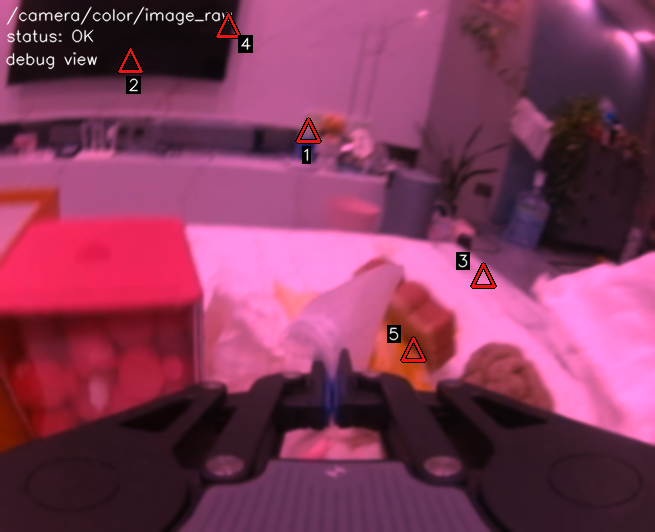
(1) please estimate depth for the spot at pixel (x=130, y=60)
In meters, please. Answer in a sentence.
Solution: Along the camera's viewing axis, the spot at pixel (x=130, y=60) is 1.37 metres out.
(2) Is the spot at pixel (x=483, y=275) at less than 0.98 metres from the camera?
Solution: Yes.
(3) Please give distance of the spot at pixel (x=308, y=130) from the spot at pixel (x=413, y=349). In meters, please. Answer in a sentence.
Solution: The direct distance between the spot at pixel (x=308, y=130) and the spot at pixel (x=413, y=349) works out to 1.75 metres.
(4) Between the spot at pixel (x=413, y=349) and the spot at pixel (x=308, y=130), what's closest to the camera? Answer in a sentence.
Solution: Of the two, the spot at pixel (x=413, y=349) and the spot at pixel (x=308, y=130), the one nearest the camera is the spot at pixel (x=413, y=349).
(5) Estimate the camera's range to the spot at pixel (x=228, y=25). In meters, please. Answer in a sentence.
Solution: Measured from the camera, the spot at pixel (x=228, y=25) is 1.44 metres away.
